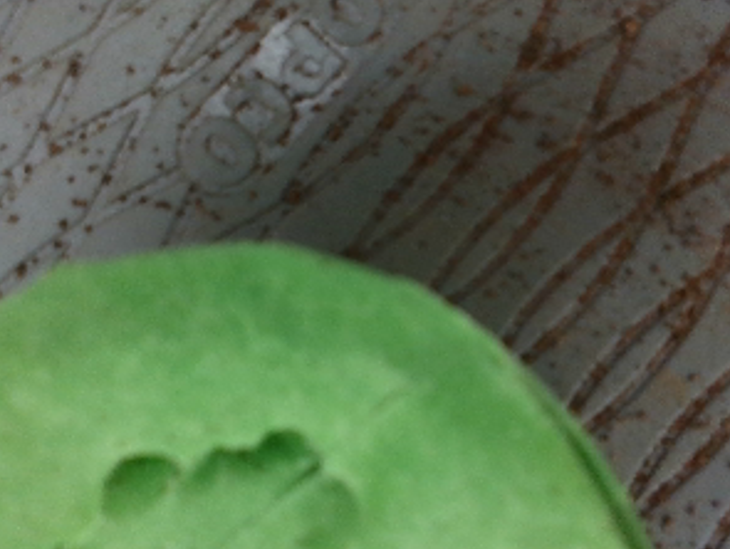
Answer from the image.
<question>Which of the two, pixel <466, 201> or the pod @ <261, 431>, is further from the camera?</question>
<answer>pixel <466, 201></answer>
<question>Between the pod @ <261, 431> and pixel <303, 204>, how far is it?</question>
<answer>0.042 m</answer>
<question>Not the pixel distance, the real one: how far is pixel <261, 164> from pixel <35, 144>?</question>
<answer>0.026 m</answer>
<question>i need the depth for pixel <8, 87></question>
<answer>0.088 m</answer>
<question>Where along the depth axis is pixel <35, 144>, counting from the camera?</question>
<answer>0.087 m</answer>
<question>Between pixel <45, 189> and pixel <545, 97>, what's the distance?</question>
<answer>0.058 m</answer>
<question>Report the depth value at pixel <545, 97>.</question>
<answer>0.085 m</answer>
